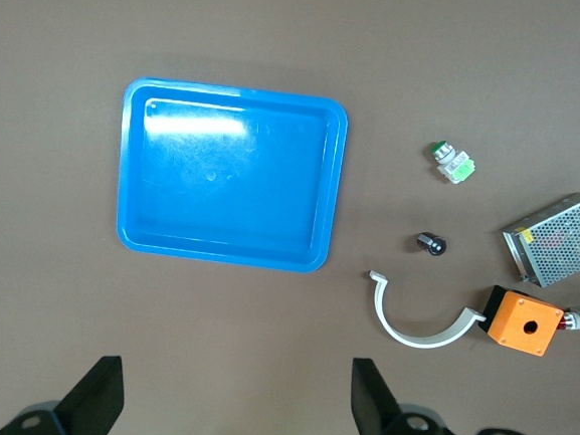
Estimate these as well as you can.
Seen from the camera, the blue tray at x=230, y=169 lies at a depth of 61cm.
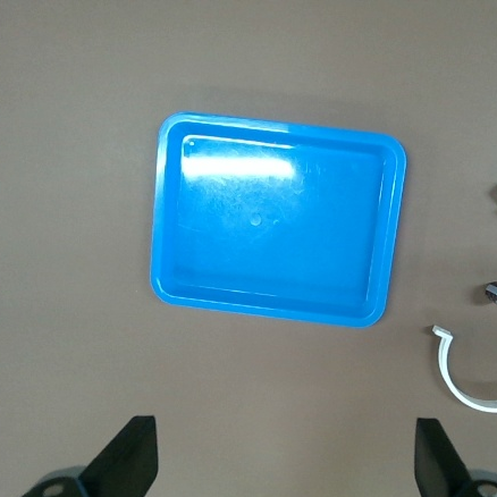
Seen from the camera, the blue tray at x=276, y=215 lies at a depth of 62cm.
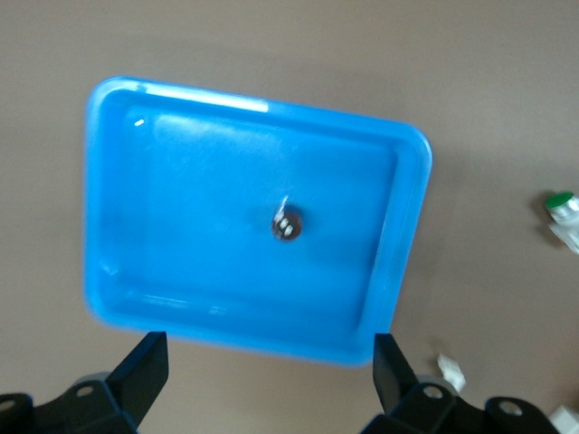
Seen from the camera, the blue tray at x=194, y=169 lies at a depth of 37cm.
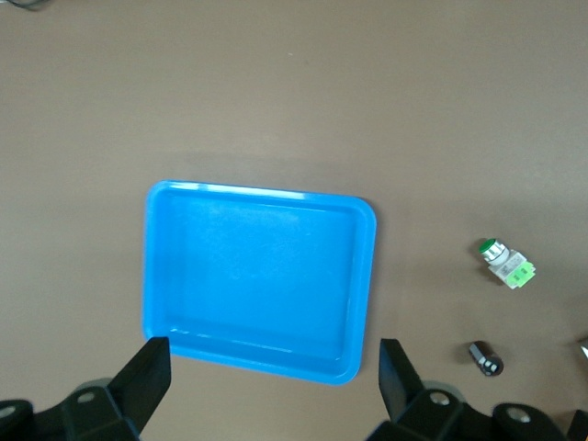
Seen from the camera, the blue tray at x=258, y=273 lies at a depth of 53cm.
